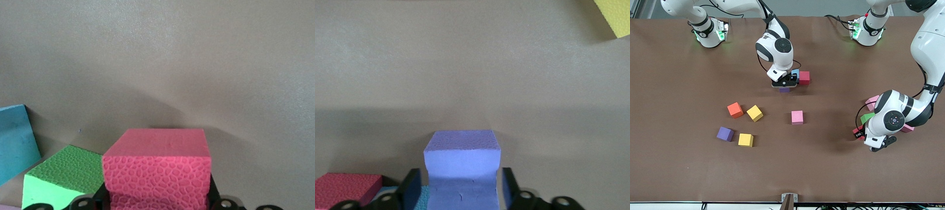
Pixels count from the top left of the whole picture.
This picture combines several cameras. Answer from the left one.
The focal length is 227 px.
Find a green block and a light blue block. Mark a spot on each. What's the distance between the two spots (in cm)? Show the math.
Green block: pixel (62, 175), depth: about 18.3 cm
Light blue block: pixel (6, 144), depth: about 19.8 cm
Difference across the image: about 6.1 cm
Depth difference = 19.8 - 18.3 = 1.5 cm
Straight-line distance = sqrt(difference across the image^2 + depth difference^2) = sqrt(6.1^2 + 1.5^2) = 6.3 cm
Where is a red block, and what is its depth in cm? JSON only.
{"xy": [157, 178], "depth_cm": 12.7}
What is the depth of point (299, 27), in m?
0.182
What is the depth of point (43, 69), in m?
0.212
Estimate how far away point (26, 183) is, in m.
0.174
